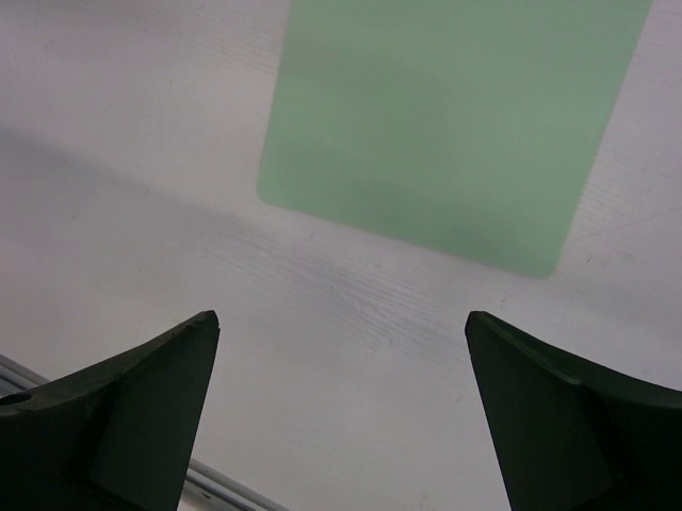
I'd like the distance from the camera to point (x=292, y=351). Measure in cm. Roughly is fine. Return JSON.
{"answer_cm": 33}

For this image, determine the depth of point (x=210, y=220). Measure in cm. Roughly is fine. Return JSON.
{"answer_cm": 33}

depth from camera for point (x=586, y=170)
Measure in cm. Roughly is fine. Return JSON.
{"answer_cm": 26}

